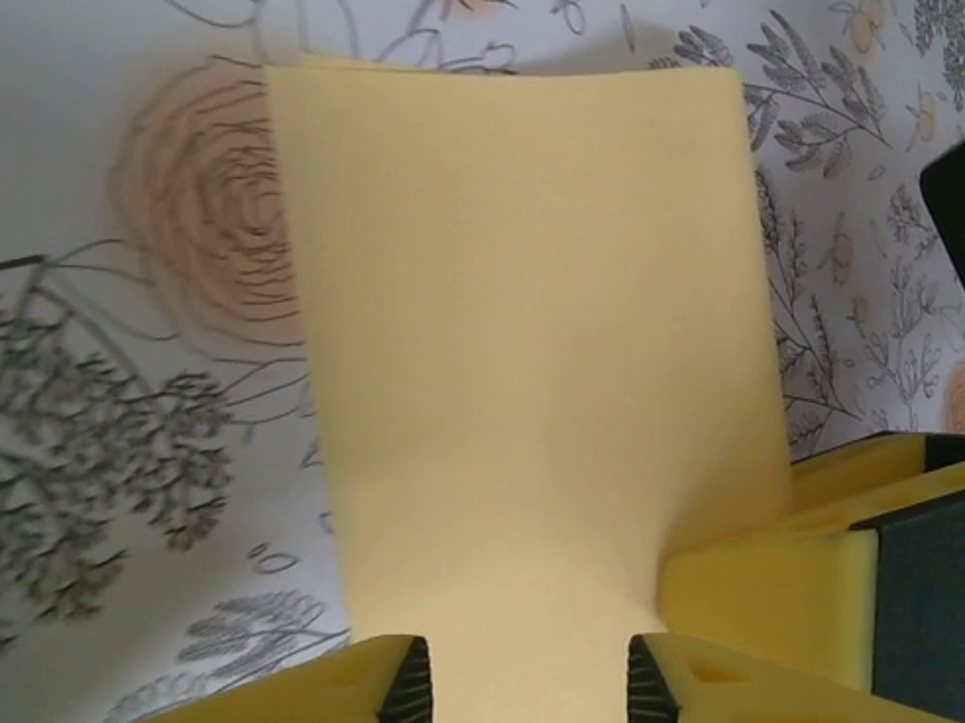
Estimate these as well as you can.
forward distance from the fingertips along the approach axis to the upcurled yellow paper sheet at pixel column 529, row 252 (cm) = 6
